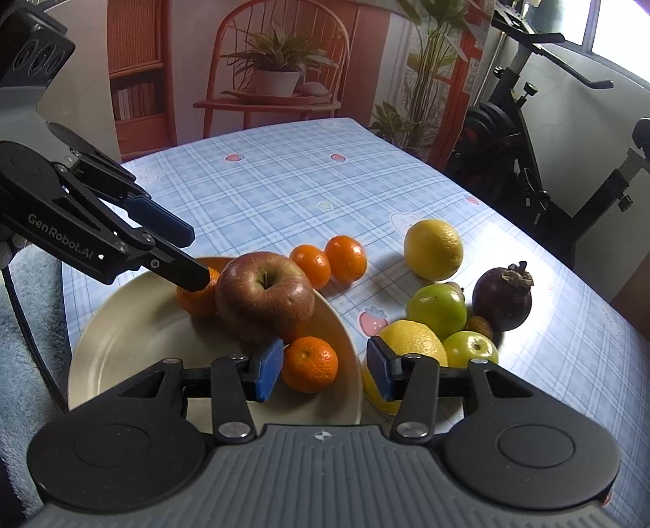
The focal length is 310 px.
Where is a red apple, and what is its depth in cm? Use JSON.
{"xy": [265, 295], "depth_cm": 17.2}
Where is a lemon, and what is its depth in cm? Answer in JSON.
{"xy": [432, 243], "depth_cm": 25.2}
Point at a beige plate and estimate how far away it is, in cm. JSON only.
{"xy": [141, 327], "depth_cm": 19.3}
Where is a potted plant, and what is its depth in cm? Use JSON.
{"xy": [276, 57], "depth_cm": 71.8}
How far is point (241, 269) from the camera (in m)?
0.18
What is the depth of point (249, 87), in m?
0.77
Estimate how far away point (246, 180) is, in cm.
37.3
